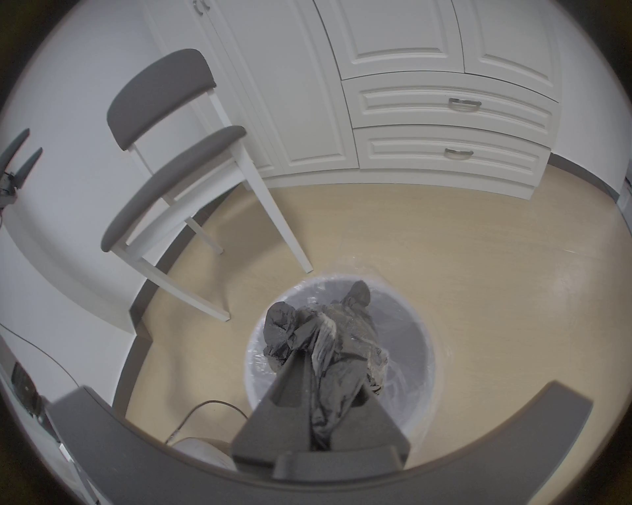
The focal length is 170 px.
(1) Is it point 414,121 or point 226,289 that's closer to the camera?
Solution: point 414,121
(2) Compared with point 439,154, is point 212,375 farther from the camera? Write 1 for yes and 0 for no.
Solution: 0
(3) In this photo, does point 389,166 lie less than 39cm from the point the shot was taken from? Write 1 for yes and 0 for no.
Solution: 0
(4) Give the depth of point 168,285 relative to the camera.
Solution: around 34.0cm
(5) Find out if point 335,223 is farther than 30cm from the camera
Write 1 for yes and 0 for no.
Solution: 1
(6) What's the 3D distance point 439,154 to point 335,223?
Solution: around 48.5cm
